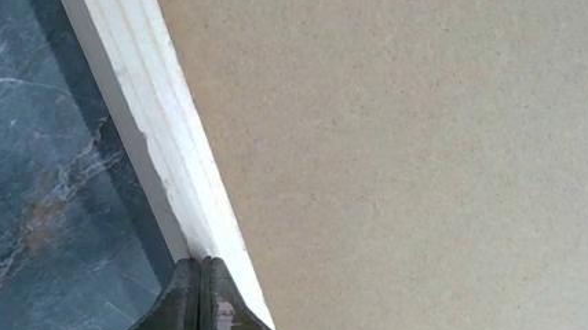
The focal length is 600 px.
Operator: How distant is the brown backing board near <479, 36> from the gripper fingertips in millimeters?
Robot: 103
